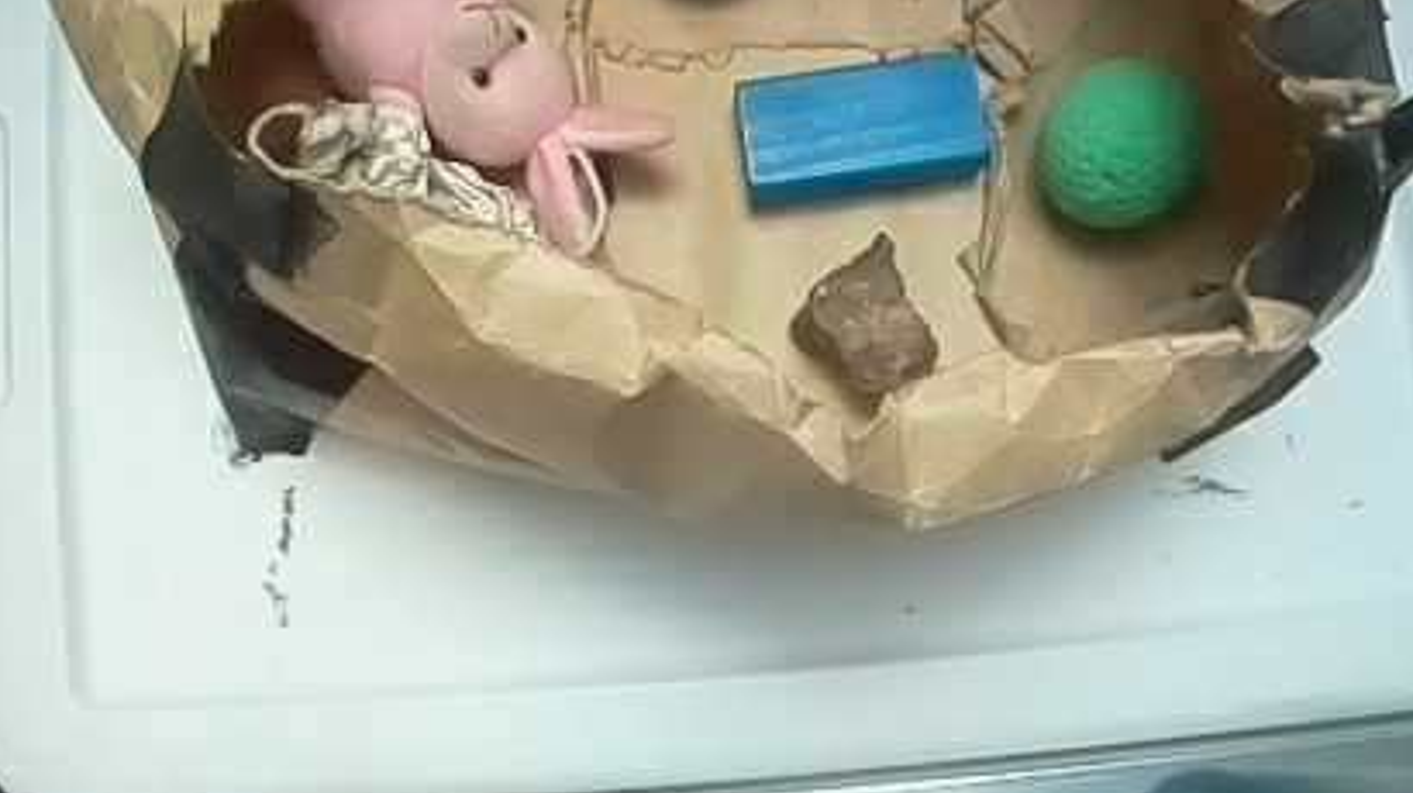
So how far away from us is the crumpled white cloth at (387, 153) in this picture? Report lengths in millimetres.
The depth is 257 mm.

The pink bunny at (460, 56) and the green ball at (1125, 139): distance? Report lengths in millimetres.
About 157 mm, straight-line.

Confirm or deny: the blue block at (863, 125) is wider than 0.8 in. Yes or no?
Yes.

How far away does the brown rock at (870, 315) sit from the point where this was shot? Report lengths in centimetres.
Looks like 27.0 cm.

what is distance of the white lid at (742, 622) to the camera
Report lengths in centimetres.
Around 28.9 cm.

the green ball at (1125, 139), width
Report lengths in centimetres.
My estimate is 3.8 cm.

